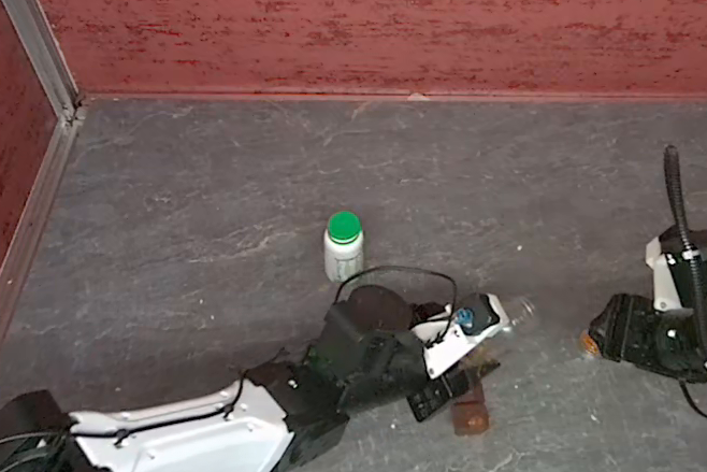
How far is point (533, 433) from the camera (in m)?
0.906
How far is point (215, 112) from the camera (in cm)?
123.1
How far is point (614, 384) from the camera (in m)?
0.942
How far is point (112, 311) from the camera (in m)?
1.010
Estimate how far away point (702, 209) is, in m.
1.110
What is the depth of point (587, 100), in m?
1.250
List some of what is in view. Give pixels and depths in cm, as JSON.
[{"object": "brown weekly pill organizer", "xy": [470, 413], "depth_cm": 90.1}]
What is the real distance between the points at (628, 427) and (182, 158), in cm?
72.5
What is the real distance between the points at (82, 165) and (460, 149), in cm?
57.0
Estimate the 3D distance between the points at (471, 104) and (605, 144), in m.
0.217
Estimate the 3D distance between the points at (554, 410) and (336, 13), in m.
0.623
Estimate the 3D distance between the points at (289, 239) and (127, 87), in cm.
42.4
